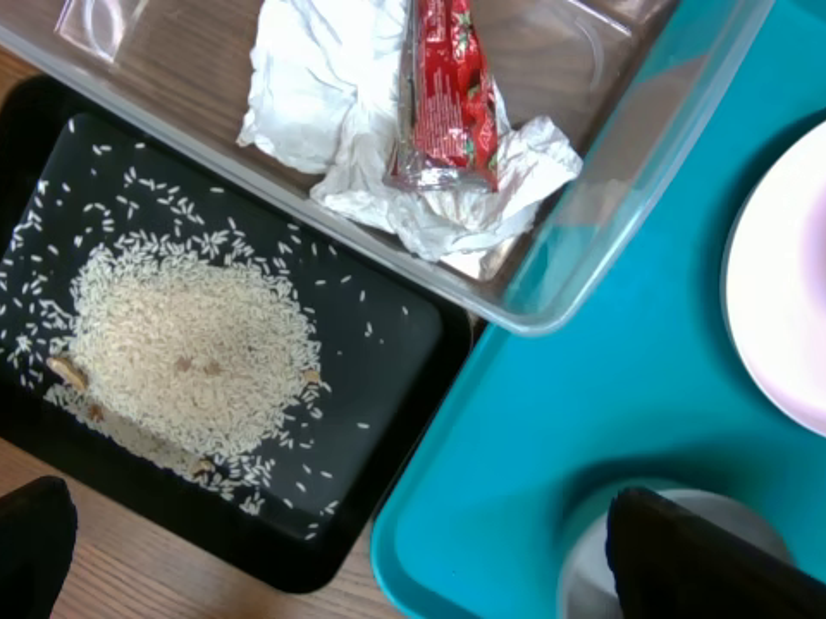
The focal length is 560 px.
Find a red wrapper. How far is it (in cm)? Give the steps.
Location: (448, 143)
Edge pixels: (401, 95), (493, 95)
Span in pixels = 493 - 401 = 92 px
Actual span: about 4.3 cm
Distance = focal length * actual span / span in pixels = 560 * 4.3 / 92 = 26.2 cm
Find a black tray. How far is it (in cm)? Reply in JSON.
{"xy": [295, 561], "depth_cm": 33.1}
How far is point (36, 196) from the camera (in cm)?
32.1
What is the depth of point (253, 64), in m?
0.291
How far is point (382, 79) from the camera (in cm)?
28.2
